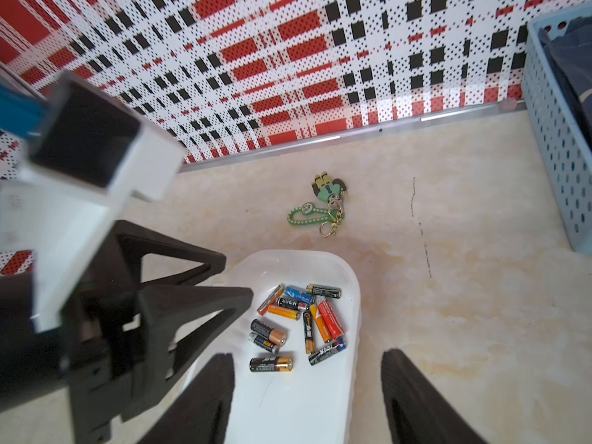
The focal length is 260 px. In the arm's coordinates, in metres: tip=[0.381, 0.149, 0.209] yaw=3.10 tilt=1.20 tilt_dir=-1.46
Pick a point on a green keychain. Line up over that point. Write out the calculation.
Green keychain: at (331, 189)
Spot straight below the gripper: (381, 426)
Gap right in the image ≈ -0.021 m
Gap up in the image ≈ 0.274 m
Image right, in the arm's axes = (cos(yaw), sin(yaw)) = (cos(3.10), sin(3.10)) = (-0.999, 0.042)
Image up, in the arm's axes = (-sin(yaw), cos(yaw)) = (-0.042, -0.999)
Move = gap right × image right + gap up × image up = -0.021 × (-0.999, 0.042) + 0.274 × (-0.042, -0.999) = (0.009, -0.275) m
New position = tip + move = (0.381, 0.149) + (0.009, -0.275) = (0.390, -0.126) m
Length of the move = √(0.009² + (-0.275)²) = 0.275 m
Already lined up (within 0.02 m)? 0.275 ≥ 0.02, so no
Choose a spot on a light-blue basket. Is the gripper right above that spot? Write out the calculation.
Light-blue basket: at (590, 202)
Spot straight below the gripper: (381, 426)
Gap right in the image ≈ 0.209 m
Gap up in the image ≈ 0.134 m
Image right, in the arm's axes = (cos(yaw), sin(yaw)) = (cos(3.10), sin(3.10)) = (-0.999, 0.042)
Image up, in the arm's axes = (-sin(yaw), cos(yaw)) = (-0.042, -0.999)
Move = gap right × image right + gap up × image up = 0.209 × (-0.999, 0.042) + 0.134 × (-0.042, -0.999) = (-0.214, -0.125) m
New position = tip + move = (0.381, 0.149) + (-0.214, -0.125) = (0.167, 0.024) m
Length of the move = √((-0.214)² + (-0.125)²) = 0.248 m
Lined up (within 0.02 m)? 0.248 ≥ 0.02, so no
